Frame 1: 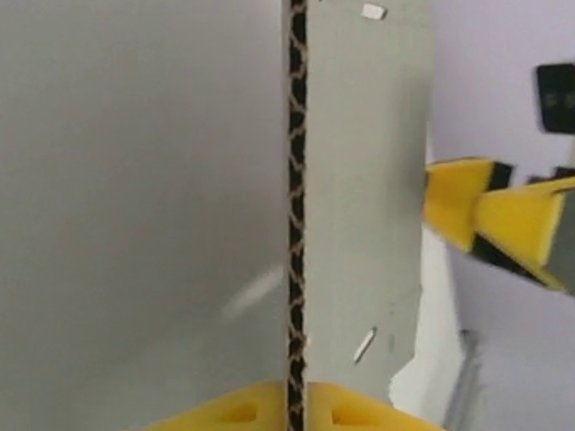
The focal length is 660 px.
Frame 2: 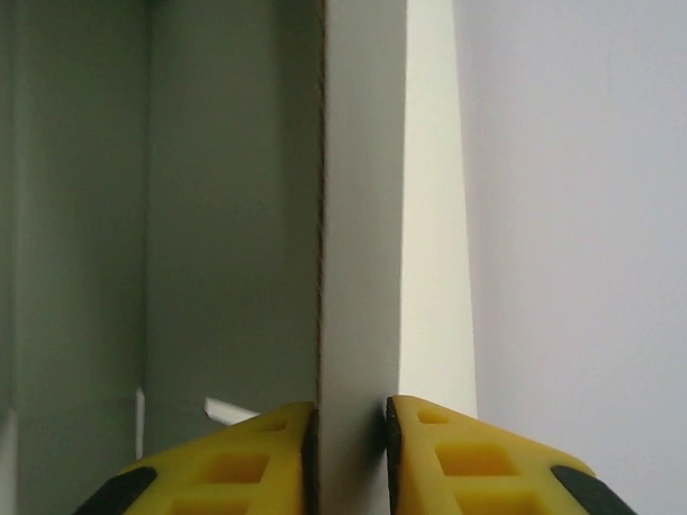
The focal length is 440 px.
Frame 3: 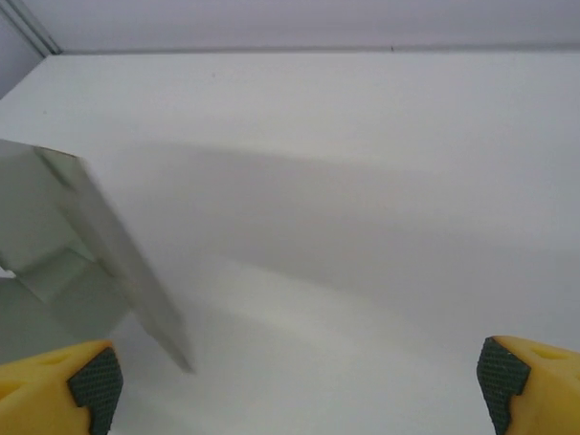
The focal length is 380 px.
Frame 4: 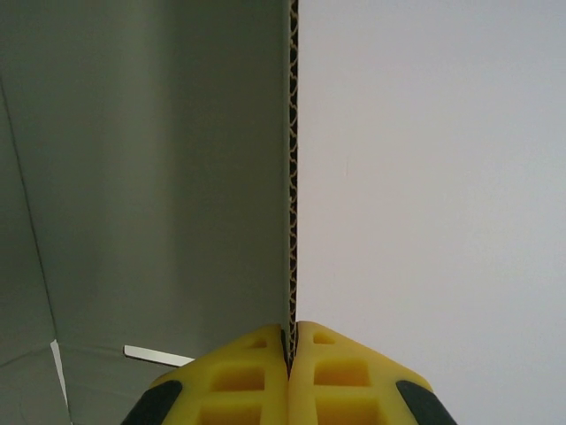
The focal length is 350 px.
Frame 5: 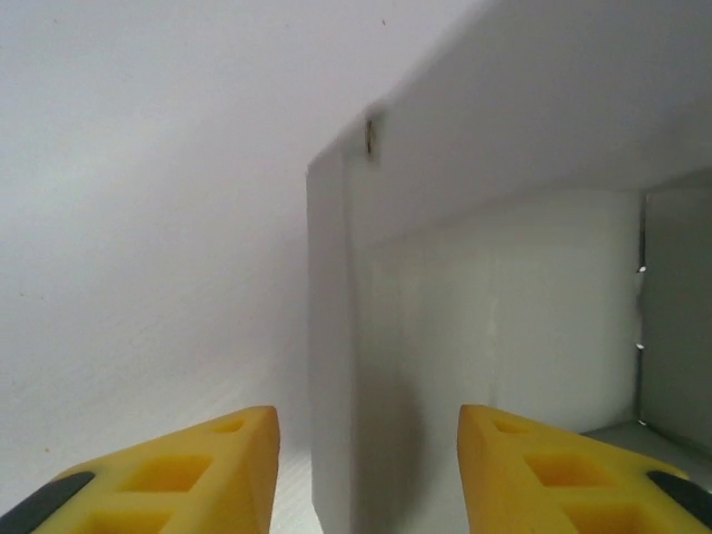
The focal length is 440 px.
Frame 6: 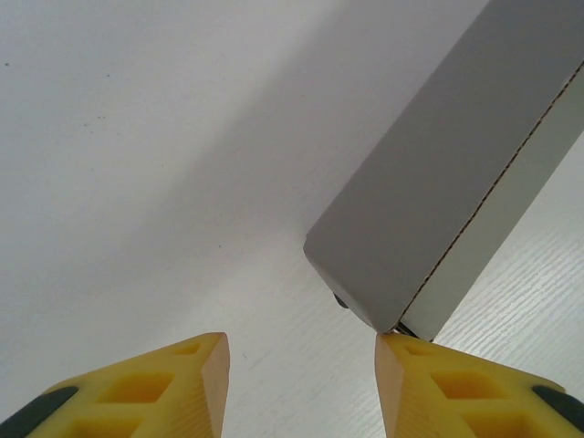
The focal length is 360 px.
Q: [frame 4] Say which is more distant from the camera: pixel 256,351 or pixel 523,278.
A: Looks like pixel 523,278.
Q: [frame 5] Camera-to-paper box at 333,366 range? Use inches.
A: It's about 6.0 in away.
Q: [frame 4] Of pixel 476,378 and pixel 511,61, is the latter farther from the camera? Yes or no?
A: No.
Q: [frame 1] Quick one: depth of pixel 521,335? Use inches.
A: 30.9 in, roughly.
